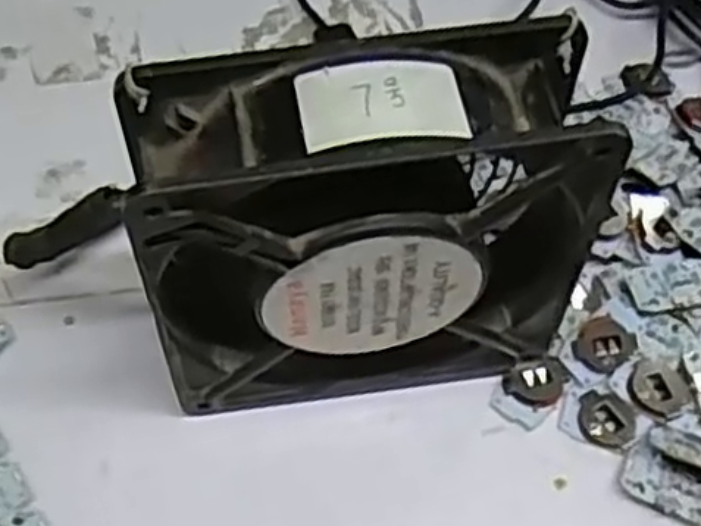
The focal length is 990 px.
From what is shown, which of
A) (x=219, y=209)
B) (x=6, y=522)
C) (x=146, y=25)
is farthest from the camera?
(x=146, y=25)

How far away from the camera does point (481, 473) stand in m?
0.313

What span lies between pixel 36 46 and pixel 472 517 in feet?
0.827

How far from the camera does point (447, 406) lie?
12.82 inches

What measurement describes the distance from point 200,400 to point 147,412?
20 millimetres

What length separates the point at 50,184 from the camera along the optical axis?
0.365 metres

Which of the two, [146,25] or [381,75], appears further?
[146,25]

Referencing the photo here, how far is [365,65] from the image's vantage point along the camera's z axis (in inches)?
9.39

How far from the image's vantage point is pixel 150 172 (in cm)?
25.2

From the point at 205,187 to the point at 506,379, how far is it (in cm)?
14.6

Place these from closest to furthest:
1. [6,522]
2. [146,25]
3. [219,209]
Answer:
[219,209], [6,522], [146,25]

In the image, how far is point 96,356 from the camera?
32.5 centimetres

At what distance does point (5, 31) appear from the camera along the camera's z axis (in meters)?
0.402

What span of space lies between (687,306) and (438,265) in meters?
0.121

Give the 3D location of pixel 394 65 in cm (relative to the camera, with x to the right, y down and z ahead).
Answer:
(1.1, -4.8, 24.0)

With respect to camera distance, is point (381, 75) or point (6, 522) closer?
point (381, 75)

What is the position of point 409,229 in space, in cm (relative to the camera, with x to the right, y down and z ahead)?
(1.5, -0.8, 25.1)

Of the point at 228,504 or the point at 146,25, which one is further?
the point at 146,25

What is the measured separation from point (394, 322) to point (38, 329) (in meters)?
0.124

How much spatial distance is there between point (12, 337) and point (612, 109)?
241 mm

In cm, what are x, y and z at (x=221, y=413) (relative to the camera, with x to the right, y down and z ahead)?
(-4.2, 4.9, 31.8)

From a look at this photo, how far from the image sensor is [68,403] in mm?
316

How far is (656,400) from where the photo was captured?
325 millimetres
